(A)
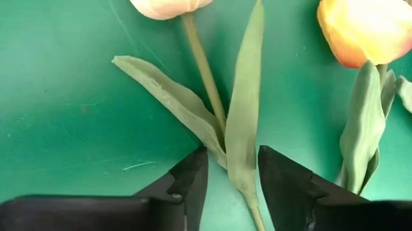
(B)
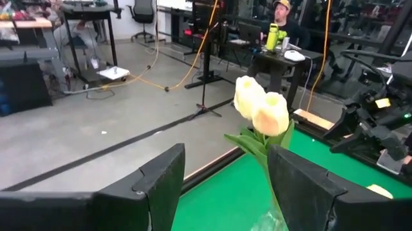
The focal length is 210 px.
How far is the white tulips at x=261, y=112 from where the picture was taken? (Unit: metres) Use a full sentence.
From the lens, the white tulips at x=261, y=112 is about 0.189 metres away.
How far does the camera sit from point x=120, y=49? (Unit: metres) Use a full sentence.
Along the camera's viewing axis, point x=120, y=49 is 4.393 metres out.
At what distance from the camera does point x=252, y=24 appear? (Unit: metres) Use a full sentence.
The estimated depth of point x=252, y=24 from the camera is 2.432 metres.
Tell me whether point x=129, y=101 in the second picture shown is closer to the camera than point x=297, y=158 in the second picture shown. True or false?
False.
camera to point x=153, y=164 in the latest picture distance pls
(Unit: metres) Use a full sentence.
Point x=153, y=164 in the latest picture has a depth from the camera of 0.078 metres.
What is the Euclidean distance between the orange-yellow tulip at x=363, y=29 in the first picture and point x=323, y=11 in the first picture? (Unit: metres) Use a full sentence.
Measured point to point, the orange-yellow tulip at x=363, y=29 in the first picture and point x=323, y=11 in the first picture are 0.019 metres apart.
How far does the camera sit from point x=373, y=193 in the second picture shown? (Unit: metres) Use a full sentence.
The camera is separated from point x=373, y=193 in the second picture shown by 0.062 metres.
